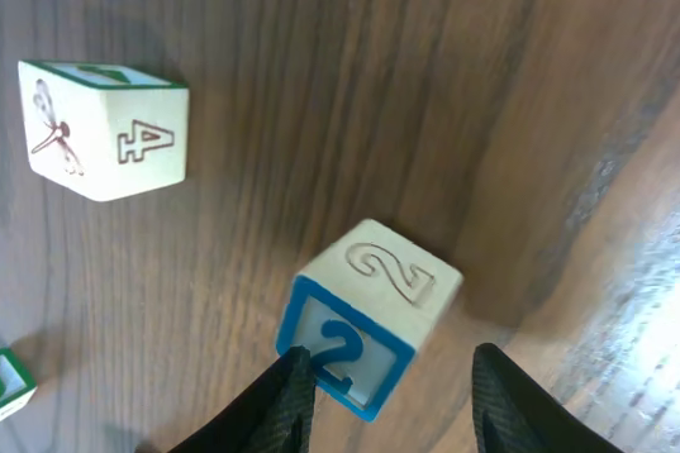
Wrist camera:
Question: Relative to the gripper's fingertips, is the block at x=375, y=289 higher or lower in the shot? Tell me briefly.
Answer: In the shot, the block at x=375, y=289 appears higher than the gripper's fingertips.

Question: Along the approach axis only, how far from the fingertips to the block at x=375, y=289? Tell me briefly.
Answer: Still 0.005 meters.

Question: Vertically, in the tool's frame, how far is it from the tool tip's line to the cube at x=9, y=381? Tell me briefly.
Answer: 0.098 meters down in the wrist view.

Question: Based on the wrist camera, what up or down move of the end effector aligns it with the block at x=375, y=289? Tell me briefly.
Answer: Looks like 0.021 meters up.

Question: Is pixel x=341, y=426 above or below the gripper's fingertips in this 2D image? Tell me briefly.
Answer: In the 2D image, pixel x=341, y=426 is below the gripper's fingertips.

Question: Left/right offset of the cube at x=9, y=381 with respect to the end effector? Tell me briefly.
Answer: 0.207 meters to the left, roughly.

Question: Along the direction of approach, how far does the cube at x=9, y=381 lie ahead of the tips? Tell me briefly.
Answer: Estimated 0.094 meters.

